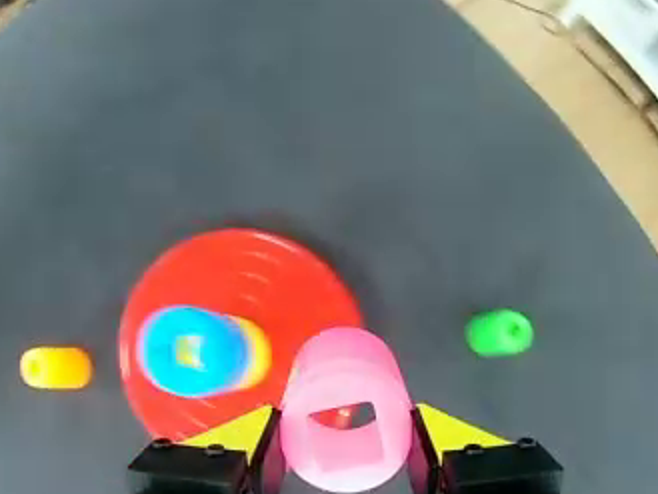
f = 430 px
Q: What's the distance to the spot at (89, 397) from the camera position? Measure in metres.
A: 0.278 metres
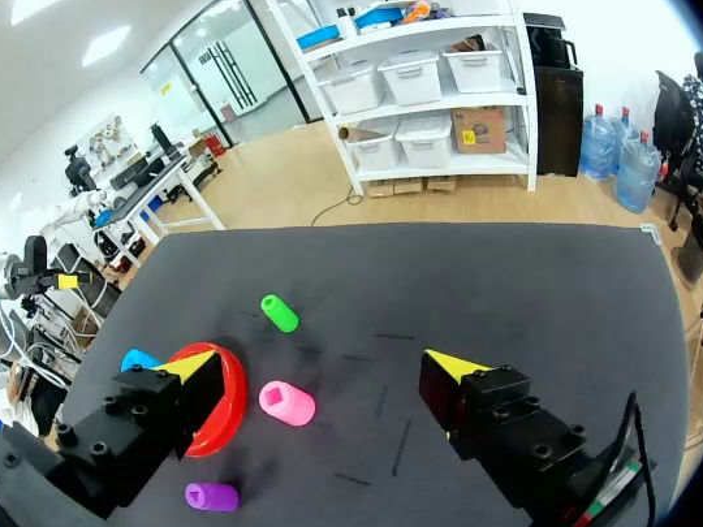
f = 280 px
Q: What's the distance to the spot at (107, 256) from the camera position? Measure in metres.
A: 3.039 metres
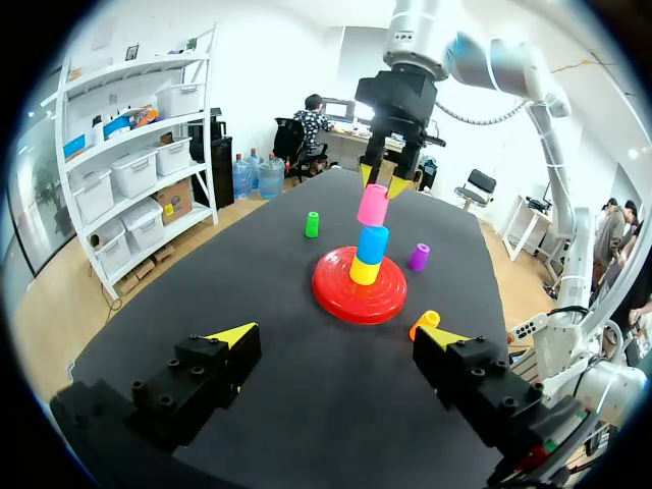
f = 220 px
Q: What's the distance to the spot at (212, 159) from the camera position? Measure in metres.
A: 1.523 metres
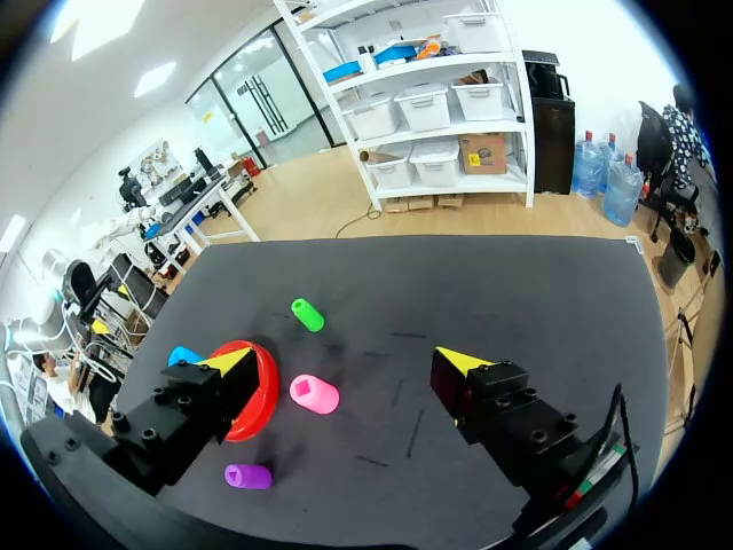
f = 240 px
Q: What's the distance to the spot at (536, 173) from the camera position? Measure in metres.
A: 1.131 metres
